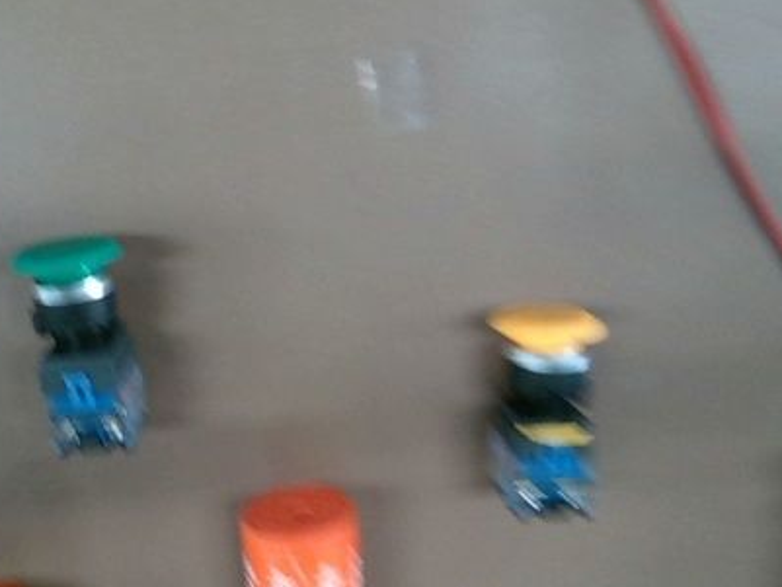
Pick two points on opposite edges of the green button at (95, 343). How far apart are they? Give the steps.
Real size ~ 3.3 cm
Edges: (45, 352), (131, 337)
Size in pixels = sqrt((131 - 45)**2 + (352 - 337)**2) = 87 px
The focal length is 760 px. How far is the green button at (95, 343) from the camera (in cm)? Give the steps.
Distance from the camera = focal length * real size / size in pixels = 760 * 3.3 / 87 = 28.8 cm
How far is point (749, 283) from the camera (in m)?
0.302
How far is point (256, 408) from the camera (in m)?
0.317
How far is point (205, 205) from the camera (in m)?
0.296
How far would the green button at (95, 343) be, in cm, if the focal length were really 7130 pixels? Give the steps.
Distance from the camera = focal length * real size / size in pixels = 7130 * 3.3 / 87 = 270.4 cm
